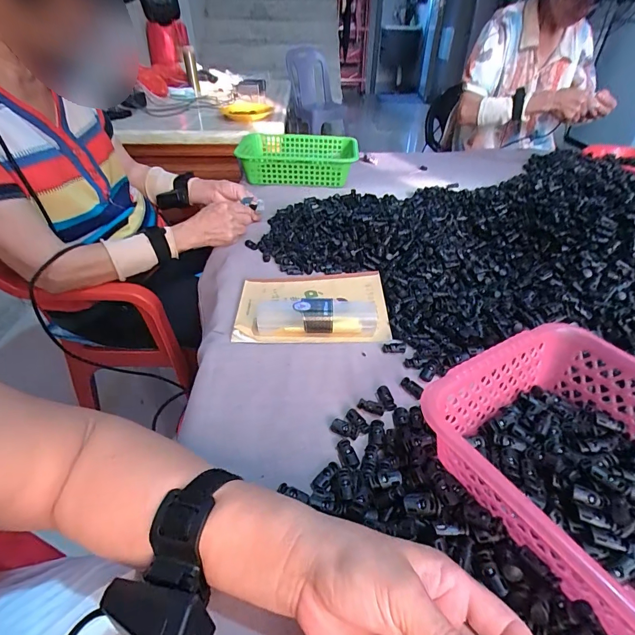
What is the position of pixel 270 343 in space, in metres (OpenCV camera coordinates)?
(-0.062, 0.034, 0.490)

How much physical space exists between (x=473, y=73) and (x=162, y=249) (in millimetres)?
1008

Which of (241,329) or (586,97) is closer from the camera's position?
(241,329)

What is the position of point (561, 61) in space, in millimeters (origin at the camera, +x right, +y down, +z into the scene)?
(714, -751, 1099)

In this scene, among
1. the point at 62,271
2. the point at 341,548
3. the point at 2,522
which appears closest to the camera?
the point at 341,548

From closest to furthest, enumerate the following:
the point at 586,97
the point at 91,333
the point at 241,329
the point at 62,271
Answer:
the point at 241,329, the point at 62,271, the point at 91,333, the point at 586,97

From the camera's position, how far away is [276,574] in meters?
0.221

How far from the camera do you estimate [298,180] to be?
3.096 feet

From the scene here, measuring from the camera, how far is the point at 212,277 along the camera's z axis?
26.42 inches

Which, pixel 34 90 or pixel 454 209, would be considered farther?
pixel 454 209

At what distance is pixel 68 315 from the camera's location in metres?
0.710

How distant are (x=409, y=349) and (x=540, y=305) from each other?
0.641 ft

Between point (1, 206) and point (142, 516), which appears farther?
point (1, 206)

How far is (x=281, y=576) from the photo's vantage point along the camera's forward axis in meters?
0.220

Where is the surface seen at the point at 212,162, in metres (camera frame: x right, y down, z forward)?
(-0.475, -0.699, 1.695)

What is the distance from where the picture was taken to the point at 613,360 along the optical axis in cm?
35.6

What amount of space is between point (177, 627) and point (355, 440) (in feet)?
0.663

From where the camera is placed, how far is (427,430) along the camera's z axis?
35.6 cm

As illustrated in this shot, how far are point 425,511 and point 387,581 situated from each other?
0.103 metres

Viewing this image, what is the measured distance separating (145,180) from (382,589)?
2.843 feet

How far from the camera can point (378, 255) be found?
64.5 centimetres

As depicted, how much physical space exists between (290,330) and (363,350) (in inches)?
3.90

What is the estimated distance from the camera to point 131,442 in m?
0.293
